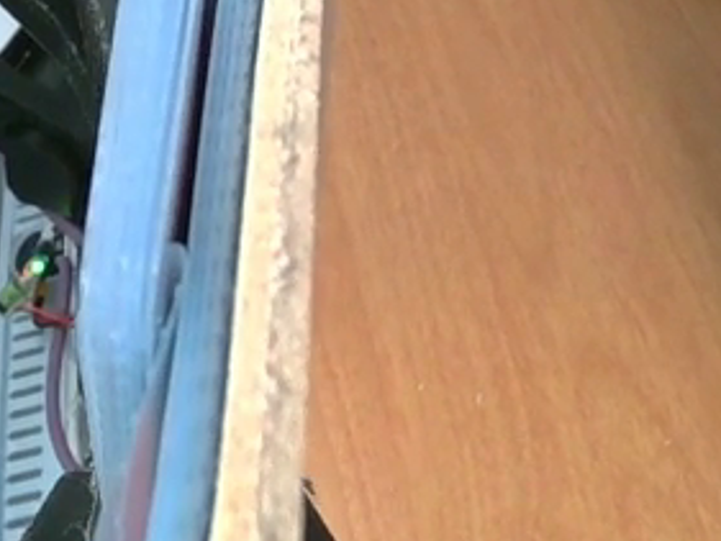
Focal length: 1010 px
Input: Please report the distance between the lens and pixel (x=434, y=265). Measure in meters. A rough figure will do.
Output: 0.48 meters
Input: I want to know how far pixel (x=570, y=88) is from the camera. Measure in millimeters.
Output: 521 millimeters
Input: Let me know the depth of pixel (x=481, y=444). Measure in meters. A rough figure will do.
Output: 0.43 meters
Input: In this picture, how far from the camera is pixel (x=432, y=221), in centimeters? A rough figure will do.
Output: 50 centimeters
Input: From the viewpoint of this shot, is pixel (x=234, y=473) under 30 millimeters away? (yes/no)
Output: no
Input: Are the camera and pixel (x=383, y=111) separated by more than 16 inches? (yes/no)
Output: yes
